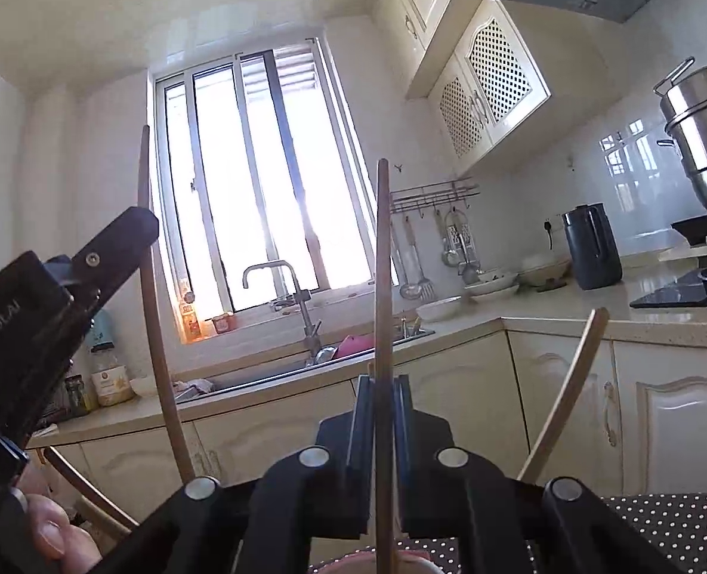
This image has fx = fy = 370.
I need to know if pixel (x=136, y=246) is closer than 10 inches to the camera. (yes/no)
yes
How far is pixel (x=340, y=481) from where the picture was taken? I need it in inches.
approx. 3.0 inches
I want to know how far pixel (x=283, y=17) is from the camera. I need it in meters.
approx. 1.470 meters
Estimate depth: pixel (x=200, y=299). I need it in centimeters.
approx. 152.1 centimeters
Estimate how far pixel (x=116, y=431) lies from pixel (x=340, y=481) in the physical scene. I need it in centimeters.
approx. 106.5 centimeters
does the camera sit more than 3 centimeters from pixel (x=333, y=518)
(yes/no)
yes
